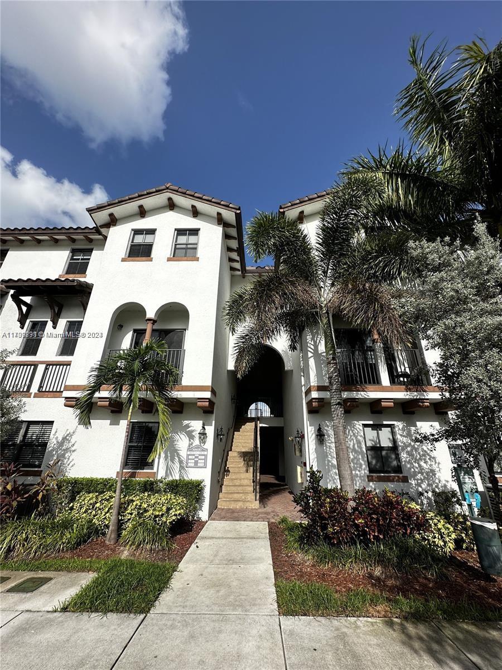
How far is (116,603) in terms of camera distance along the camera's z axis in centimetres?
454

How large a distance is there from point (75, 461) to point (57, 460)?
0.54 meters

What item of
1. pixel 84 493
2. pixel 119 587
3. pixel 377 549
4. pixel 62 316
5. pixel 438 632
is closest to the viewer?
pixel 438 632

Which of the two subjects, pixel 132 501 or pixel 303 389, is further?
pixel 303 389

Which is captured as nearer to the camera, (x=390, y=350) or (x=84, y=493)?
(x=84, y=493)

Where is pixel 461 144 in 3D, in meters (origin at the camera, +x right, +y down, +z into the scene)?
(4.95, -4.48, 6.52)

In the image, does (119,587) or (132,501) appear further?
(132,501)

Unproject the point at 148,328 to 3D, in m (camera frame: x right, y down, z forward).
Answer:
(-3.92, -0.27, 10.55)

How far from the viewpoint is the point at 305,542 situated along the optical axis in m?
6.66

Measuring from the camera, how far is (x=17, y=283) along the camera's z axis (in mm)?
11766

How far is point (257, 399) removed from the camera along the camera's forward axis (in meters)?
20.2

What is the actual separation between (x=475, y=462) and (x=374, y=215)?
272 inches

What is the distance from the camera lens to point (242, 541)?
7465mm

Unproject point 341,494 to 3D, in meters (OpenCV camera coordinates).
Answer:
(2.24, 3.97, 6.90)

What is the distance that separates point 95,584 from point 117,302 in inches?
343

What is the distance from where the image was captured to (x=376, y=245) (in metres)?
8.44

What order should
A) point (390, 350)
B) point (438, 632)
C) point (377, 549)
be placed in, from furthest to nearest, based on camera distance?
point (390, 350), point (377, 549), point (438, 632)

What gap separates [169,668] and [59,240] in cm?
1681

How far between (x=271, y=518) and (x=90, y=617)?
6172 millimetres

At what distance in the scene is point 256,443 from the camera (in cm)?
1262

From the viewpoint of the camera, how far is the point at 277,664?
3.38 meters

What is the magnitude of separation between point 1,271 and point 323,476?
17.6 meters

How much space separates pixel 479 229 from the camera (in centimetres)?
599
